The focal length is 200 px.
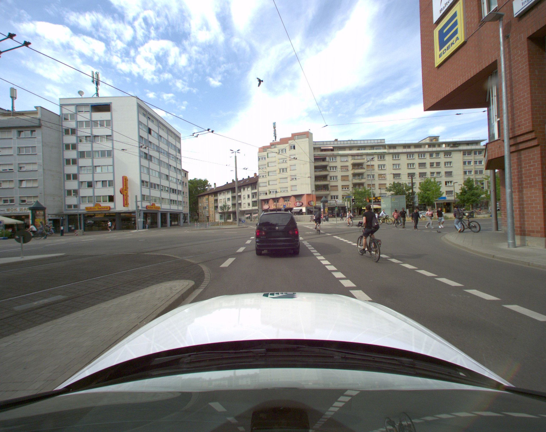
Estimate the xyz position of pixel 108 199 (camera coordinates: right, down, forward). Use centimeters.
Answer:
(-3437, -304, 4175)

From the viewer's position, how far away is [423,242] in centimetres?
1009

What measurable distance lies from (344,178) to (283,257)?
55.8 metres

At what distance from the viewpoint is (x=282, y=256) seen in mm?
7670

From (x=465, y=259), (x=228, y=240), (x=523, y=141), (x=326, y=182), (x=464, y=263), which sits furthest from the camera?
(x=326, y=182)

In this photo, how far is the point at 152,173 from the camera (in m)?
42.8

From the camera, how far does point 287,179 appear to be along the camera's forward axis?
5843cm

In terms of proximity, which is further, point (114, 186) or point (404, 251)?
point (114, 186)

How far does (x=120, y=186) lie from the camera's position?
125ft

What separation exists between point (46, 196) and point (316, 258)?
50.5 m

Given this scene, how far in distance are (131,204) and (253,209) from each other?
34703 mm

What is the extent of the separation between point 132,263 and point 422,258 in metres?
10.2

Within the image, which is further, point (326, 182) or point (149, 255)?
point (326, 182)

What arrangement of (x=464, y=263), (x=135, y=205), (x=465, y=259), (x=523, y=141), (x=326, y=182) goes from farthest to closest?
(x=326, y=182)
(x=135, y=205)
(x=523, y=141)
(x=465, y=259)
(x=464, y=263)

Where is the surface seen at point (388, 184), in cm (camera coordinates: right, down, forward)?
(3210, -871, 5858)

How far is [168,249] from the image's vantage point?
10963 millimetres

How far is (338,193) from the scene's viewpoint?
192 feet

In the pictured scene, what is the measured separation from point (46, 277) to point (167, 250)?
4.57m

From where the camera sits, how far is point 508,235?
7673mm

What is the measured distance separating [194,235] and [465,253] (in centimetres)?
1834

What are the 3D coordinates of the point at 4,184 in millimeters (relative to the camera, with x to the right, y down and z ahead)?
(-47084, -5192, 35293)

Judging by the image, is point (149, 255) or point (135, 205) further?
point (135, 205)

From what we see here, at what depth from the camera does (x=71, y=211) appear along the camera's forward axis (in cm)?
3823
